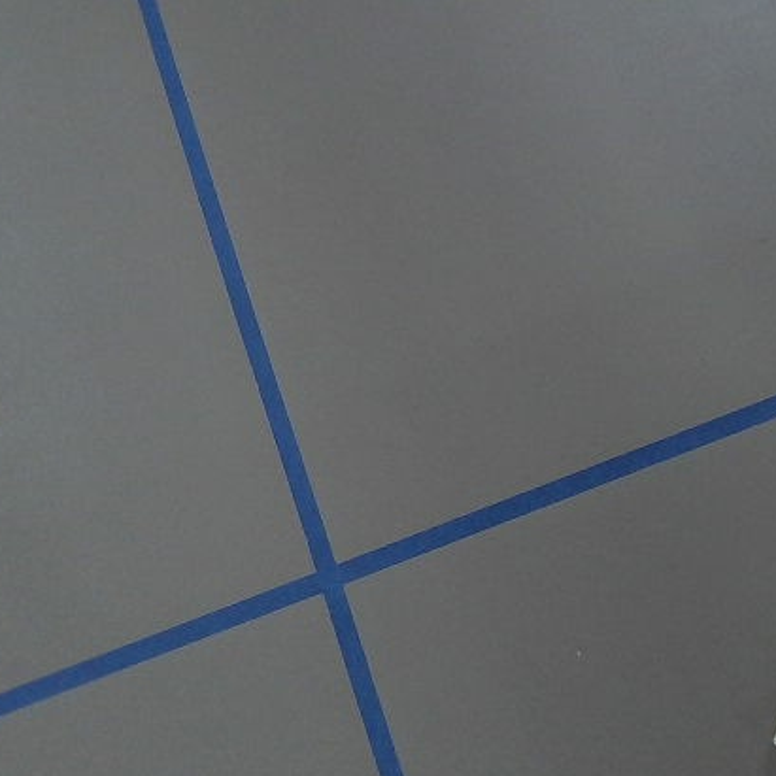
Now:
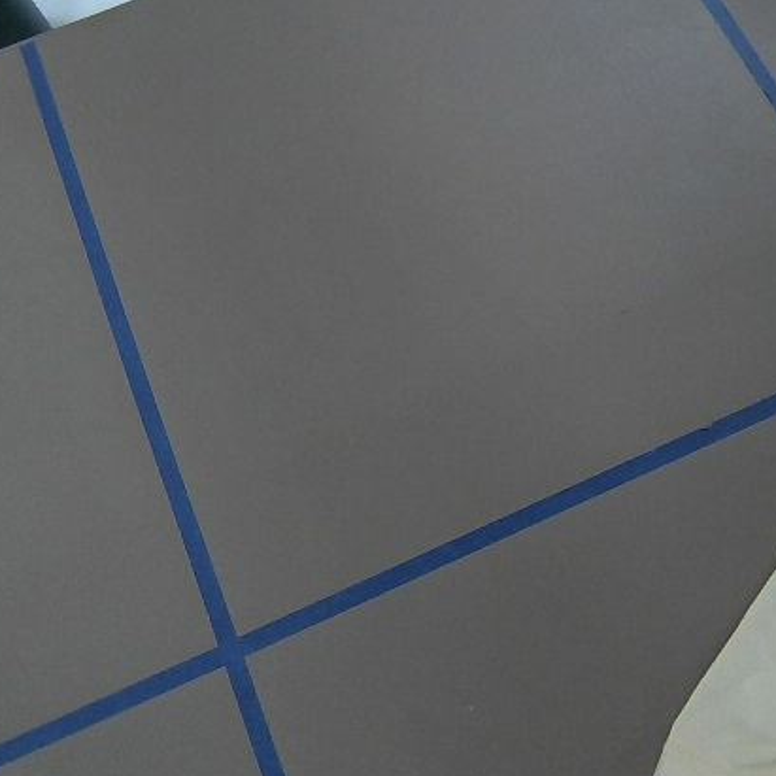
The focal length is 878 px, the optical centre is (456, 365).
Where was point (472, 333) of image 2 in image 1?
[594, 256]
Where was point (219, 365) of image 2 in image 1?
[322, 279]
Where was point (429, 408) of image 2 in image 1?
[544, 335]
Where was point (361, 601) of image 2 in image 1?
[467, 534]
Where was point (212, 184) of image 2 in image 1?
[317, 86]
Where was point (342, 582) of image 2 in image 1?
[447, 514]
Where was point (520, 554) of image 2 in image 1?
[638, 495]
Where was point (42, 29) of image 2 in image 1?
out of view
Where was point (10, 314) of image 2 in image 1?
[105, 217]
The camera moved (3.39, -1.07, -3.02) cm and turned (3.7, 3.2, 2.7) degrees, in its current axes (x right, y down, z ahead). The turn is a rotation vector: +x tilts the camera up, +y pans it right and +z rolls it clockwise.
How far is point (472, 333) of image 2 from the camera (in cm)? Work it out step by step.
Match in image 1: (594, 256)
Lens distortion: small
With the camera's turn undone = (594, 256) rotated by (-3.7, -3.2, -2.7) degrees = (540, 309)
Disparity in x = 540 - 472 = 68 px
Pixels from centre = 540 - 456 = 84 px
Depth = (focal length * move right - pixels from centre * move ahead) / disparity = (878 * 3.39 - 84 * (-3.02)) / 68 = (2976.42 - (-253.68)) / 68 = 3230.1 / 68 = 47.5 cm
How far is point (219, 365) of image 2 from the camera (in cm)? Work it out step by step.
Match in image 1: (322, 279)
Lens distortion: small
With the camera's turn undone = (322, 279) rotated by (-3.7, -3.2, -2.7) degrees = (269, 343)
Disparity in x = 269 - 219 = 50 px
Pixels from centre = 269 - 456 = -187 px
Depth = (focal length * move right - pixels from centre * move ahead) / disparity = (878 * 3.39 - (-187) * (-3.02)) / 50 = (2976.42 - 564.74) / 50 = 2411.68 / 50 = 48.2 cm
